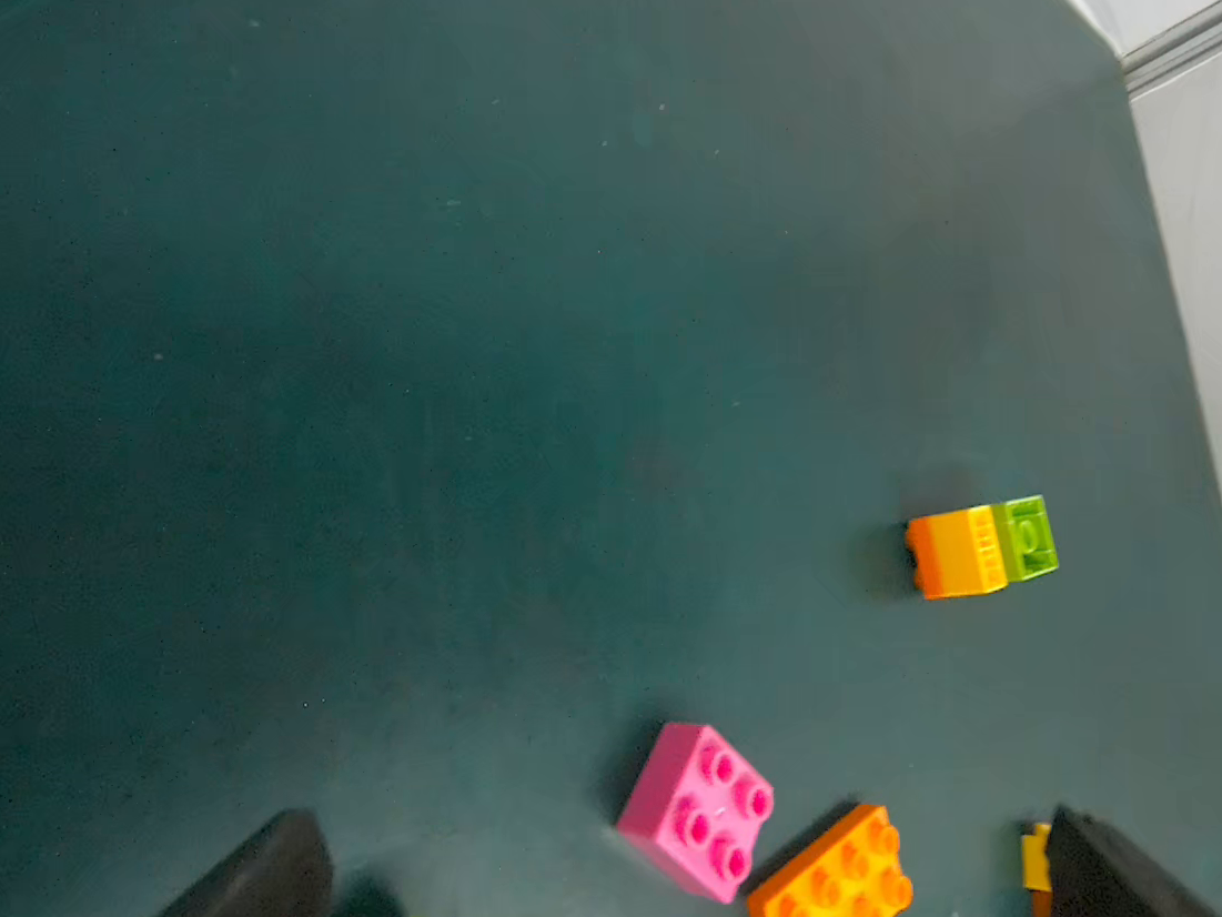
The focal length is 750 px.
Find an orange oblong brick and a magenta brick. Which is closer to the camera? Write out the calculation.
Orange oblong brick: pixel (834, 897), depth ≈ 22.9 cm
Magenta brick: pixel (700, 796), depth ≈ 19.8 cm
Comparison: 19.8 < 22.9
Answer: magenta brick
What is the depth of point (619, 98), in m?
0.256
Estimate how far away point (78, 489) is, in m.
0.141
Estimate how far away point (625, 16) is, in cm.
26.7
